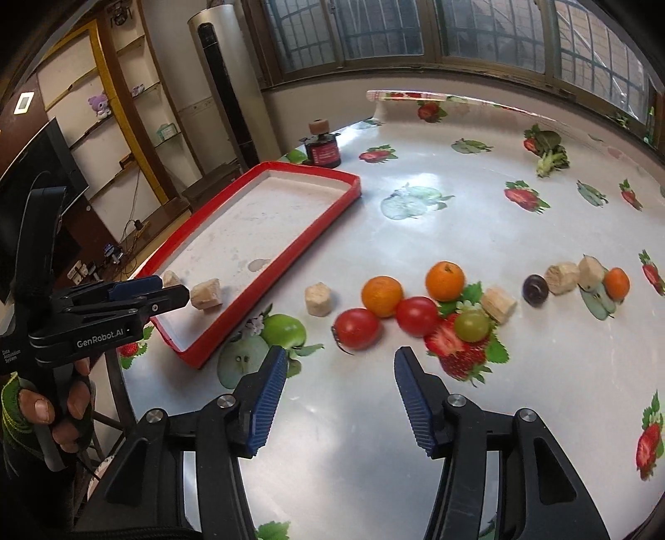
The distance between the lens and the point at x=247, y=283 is 26.8 cm.
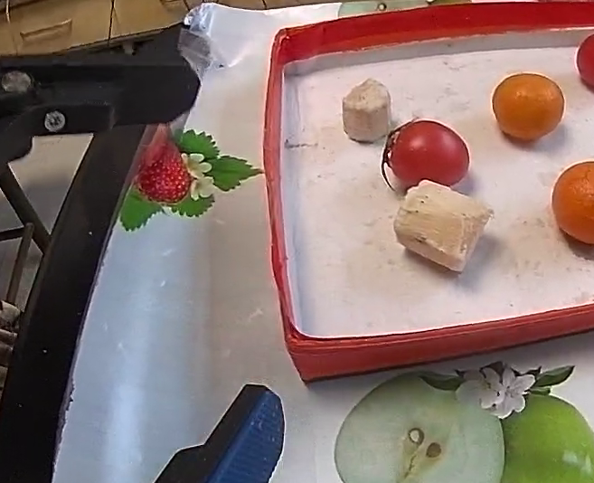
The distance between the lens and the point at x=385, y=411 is 18.8 cm.
